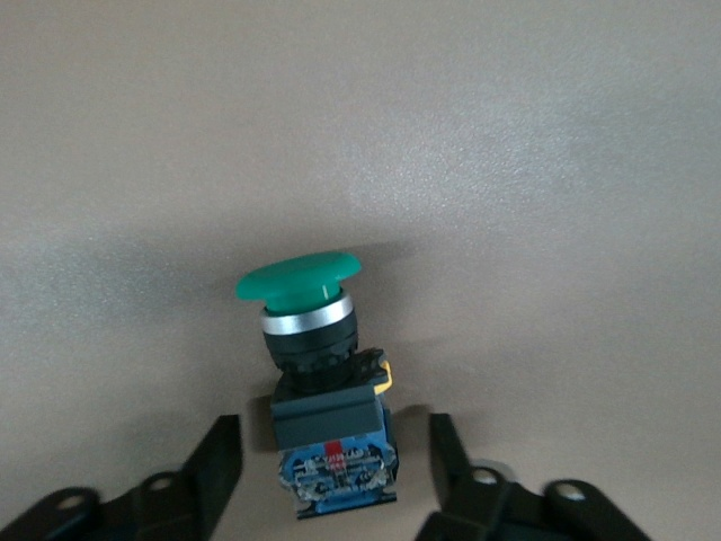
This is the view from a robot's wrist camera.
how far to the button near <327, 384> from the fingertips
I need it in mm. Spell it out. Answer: forty-five millimetres
